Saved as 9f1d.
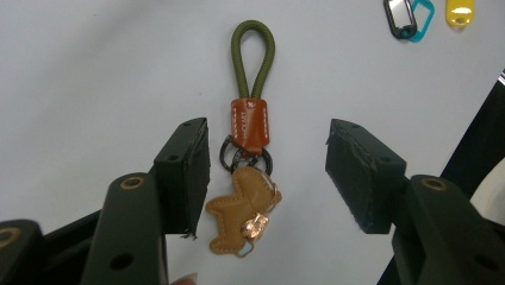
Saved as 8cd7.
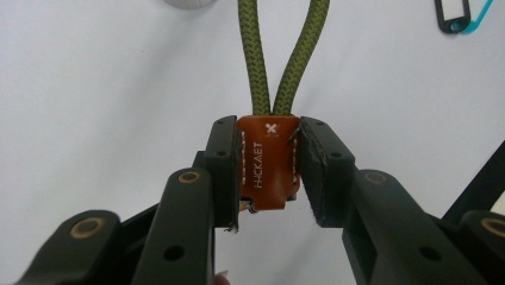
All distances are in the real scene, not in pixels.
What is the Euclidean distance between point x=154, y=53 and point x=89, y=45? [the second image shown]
49 millimetres

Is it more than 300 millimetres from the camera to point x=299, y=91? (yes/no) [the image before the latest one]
no

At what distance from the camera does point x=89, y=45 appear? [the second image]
196 millimetres

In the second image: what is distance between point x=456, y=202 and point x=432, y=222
207 millimetres

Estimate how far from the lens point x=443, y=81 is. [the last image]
210 millimetres

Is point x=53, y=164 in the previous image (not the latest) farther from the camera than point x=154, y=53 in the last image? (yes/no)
no

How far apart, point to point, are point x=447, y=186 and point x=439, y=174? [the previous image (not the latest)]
168 millimetres

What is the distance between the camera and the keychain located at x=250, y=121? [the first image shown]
173 millimetres

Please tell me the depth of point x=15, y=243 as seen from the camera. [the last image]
196 millimetres

